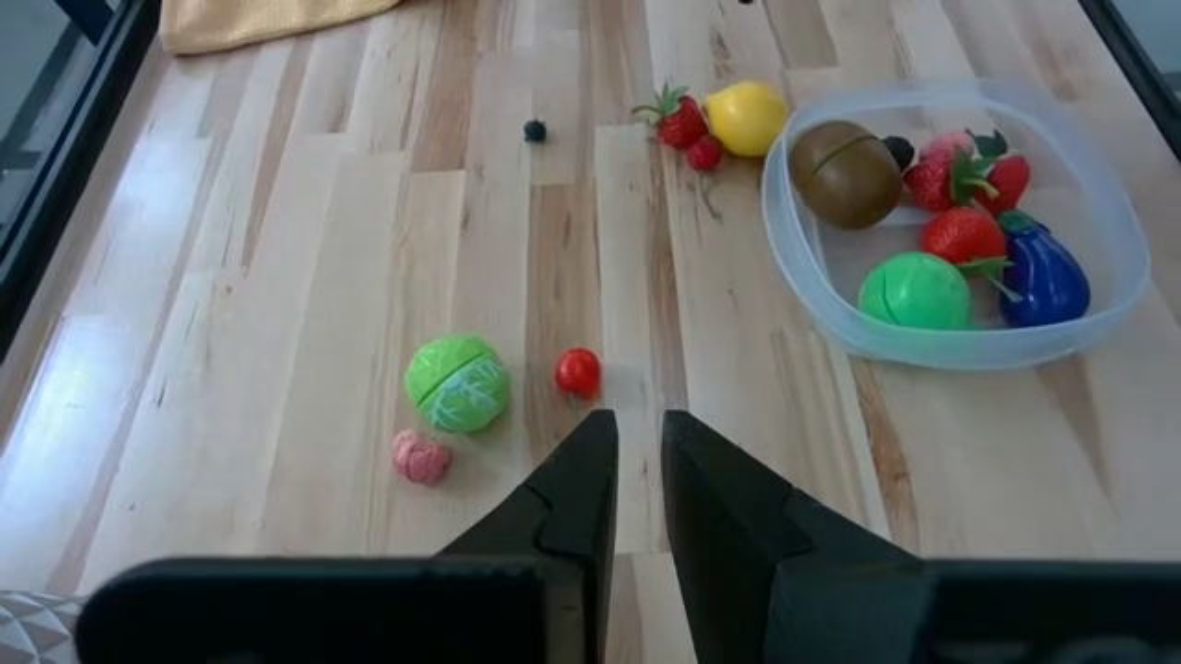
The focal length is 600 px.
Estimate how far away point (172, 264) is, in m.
0.370
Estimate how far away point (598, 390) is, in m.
0.312
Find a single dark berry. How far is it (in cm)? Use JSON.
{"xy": [534, 131], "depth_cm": 39.2}
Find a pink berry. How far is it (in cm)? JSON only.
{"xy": [421, 458], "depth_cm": 28.7}
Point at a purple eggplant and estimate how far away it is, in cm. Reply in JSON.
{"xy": [1045, 270], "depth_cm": 29.3}
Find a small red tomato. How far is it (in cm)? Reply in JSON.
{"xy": [578, 371], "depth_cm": 30.1}
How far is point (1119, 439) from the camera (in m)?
0.282
